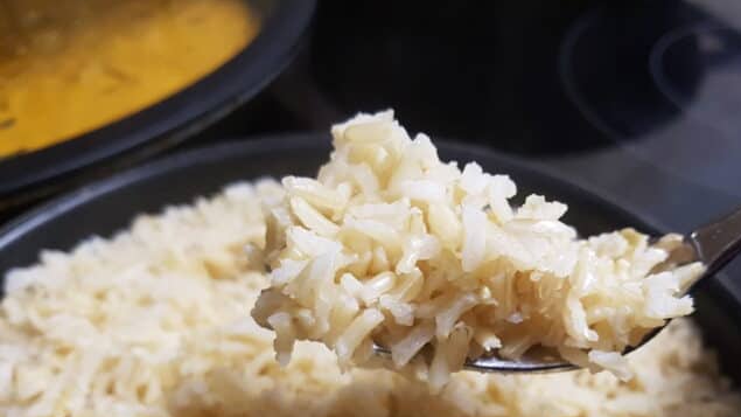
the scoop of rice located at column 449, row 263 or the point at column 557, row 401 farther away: the point at column 557, row 401
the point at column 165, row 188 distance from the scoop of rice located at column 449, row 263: 11 cm
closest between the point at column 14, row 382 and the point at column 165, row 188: the point at column 14, row 382
